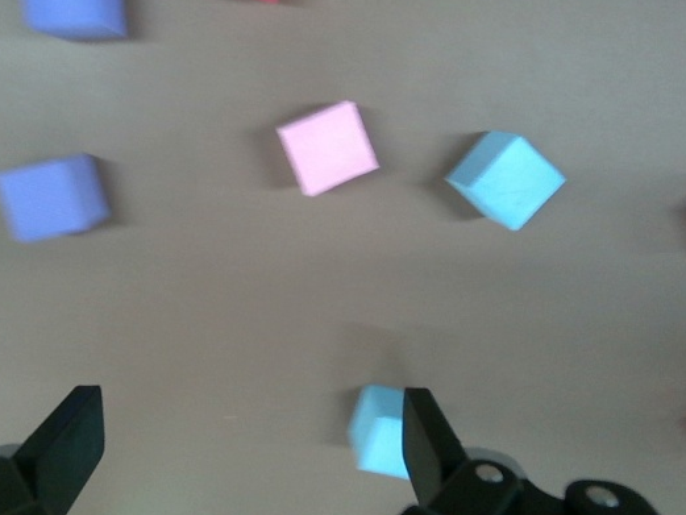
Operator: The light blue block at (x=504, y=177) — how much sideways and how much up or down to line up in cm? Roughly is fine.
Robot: right: 20, then up: 8
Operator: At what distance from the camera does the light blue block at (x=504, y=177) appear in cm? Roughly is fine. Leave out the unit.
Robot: 43
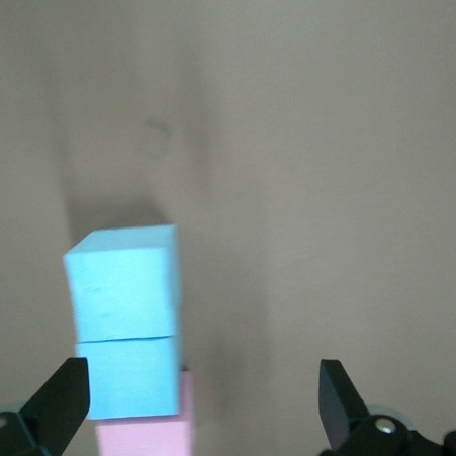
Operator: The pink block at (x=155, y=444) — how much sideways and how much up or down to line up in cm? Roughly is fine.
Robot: left: 4, then down: 9
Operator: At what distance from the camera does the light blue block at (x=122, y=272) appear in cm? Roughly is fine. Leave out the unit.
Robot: 23
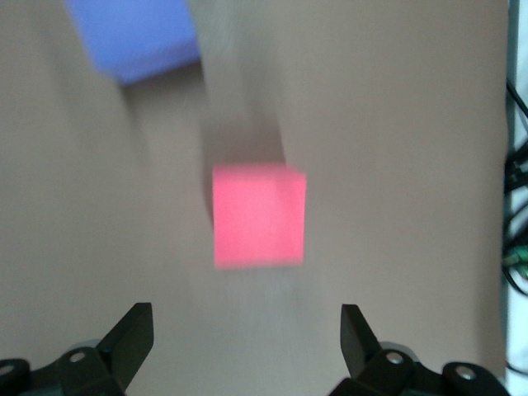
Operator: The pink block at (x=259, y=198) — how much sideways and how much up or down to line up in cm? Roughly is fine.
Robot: right: 1, then up: 6
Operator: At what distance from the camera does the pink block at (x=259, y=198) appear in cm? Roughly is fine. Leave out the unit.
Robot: 21
